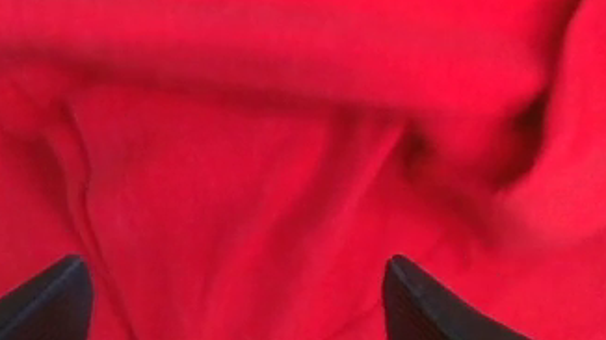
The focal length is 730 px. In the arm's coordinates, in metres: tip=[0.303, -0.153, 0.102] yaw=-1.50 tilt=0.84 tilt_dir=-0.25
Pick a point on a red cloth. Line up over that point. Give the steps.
Red cloth: at (575, 103)
Going straight down, the gripper lands at: (154, 217)
Gap right in the image ≈ 0.137 m
Gap up in the image ≈ 0.035 m
Image right, in the arm's axes = (cos(yaw), sin(yaw)) = (cos(-1.50), sin(-1.50)) = (0.071, -0.997)
Image up, in the arm's axes = (-sin(yaw), cos(yaw)) = (0.997, 0.071)
Move = gap right × image right + gap up × image up = 0.137 × (0.071, -0.997) + 0.035 × (0.997, 0.071) = (0.045, -0.134) m
Target = tip + move = (0.303, -0.153) + (0.045, -0.134) = (0.348, -0.287) m
Length of the move = √(0.045² + (-0.134)²) = 0.141 m
Already lined up (within 0.02 m)? 0.141 ≥ 0.02, so no
